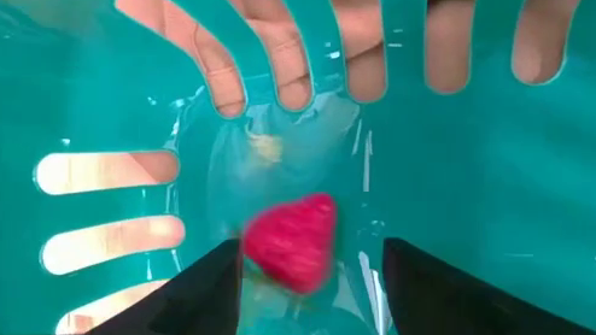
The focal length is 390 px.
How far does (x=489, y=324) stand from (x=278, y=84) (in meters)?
0.105

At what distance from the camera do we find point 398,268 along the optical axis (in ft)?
0.301

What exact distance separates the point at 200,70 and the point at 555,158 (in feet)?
0.396

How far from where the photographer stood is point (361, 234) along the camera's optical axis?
0.458 ft

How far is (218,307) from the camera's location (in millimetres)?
77

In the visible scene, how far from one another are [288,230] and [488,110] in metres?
0.076

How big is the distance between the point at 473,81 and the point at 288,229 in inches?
3.03

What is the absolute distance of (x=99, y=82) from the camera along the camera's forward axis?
0.120 m

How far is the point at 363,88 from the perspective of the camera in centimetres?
13.7

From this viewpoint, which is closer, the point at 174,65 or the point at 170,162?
the point at 174,65

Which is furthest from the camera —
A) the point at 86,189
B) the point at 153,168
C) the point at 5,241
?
the point at 153,168

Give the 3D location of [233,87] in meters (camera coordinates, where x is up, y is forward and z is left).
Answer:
(0.030, 0.146, 0.024)

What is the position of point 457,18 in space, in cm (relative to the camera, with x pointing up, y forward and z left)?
(4.5, 12.3, -4.8)

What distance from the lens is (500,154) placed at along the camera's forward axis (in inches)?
5.09

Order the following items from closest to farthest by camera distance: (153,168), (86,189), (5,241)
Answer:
(5,241)
(86,189)
(153,168)

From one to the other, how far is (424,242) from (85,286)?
11.7cm

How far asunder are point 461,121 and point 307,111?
0.170 ft

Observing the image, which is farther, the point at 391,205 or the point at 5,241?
the point at 391,205

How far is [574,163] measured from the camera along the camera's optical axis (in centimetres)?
12.4

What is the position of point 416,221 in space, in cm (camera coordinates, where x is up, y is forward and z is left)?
(-1.9, 13.5, -4.0)

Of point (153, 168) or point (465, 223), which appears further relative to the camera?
point (153, 168)

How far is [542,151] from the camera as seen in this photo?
0.126 meters

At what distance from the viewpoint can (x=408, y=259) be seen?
0.089m
